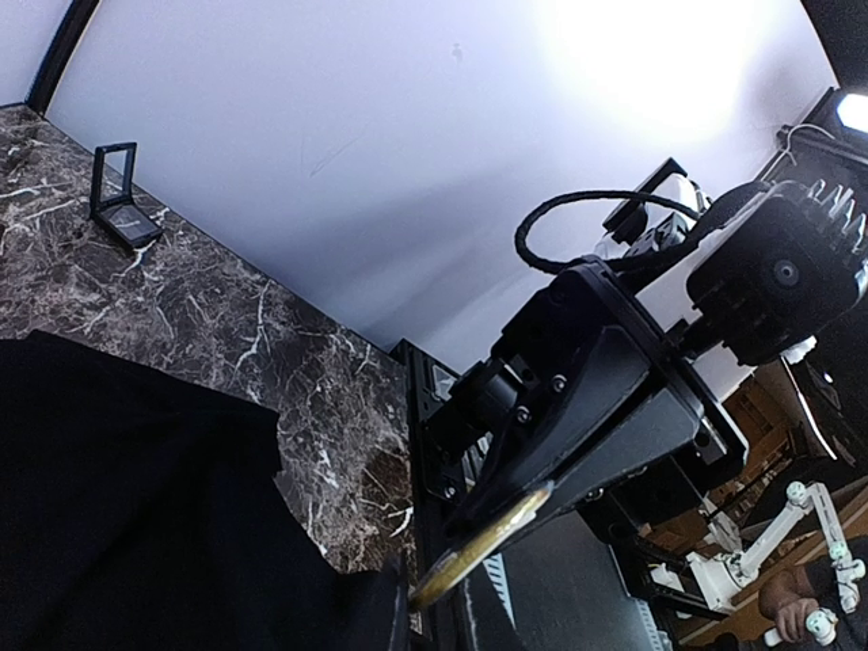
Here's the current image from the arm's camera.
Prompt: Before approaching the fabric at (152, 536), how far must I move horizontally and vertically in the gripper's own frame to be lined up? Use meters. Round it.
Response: 0.17 to the left; 0.13 down

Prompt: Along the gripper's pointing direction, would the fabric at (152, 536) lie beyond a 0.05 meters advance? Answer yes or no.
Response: yes

